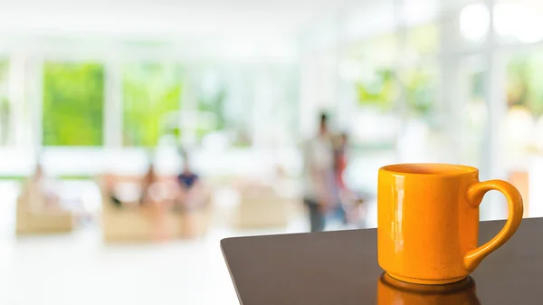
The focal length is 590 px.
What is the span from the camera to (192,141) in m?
11.2

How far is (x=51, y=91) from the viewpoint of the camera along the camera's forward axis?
10828 mm

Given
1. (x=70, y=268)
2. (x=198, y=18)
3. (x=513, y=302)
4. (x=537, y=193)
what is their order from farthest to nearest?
(x=198, y=18) > (x=70, y=268) > (x=537, y=193) > (x=513, y=302)

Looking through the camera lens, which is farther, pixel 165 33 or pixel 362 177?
pixel 165 33

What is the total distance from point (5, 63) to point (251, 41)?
4414 millimetres

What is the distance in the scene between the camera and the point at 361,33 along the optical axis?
718cm

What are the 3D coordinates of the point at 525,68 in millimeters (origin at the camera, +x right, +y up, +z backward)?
(1850, 614, -4312)

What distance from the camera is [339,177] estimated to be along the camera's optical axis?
5410 mm

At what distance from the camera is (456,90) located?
5094mm

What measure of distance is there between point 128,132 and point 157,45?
1.71 metres

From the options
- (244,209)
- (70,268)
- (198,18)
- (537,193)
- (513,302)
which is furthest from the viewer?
(198,18)

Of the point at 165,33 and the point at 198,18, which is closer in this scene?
the point at 198,18

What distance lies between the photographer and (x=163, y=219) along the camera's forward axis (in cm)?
670

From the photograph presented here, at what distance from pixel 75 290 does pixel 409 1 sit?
407 cm

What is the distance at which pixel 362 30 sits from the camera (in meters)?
7.15

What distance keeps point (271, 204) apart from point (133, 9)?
124 inches

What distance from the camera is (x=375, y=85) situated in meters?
6.88

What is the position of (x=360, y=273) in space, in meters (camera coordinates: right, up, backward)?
(0.11, -0.15, -0.75)

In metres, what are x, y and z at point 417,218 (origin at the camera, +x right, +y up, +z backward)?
(0.17, -0.08, -0.69)

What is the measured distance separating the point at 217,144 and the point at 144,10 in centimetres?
382

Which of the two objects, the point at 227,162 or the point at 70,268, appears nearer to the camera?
the point at 70,268

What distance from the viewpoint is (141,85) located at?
11.1 metres

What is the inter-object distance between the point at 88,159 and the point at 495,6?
831 cm
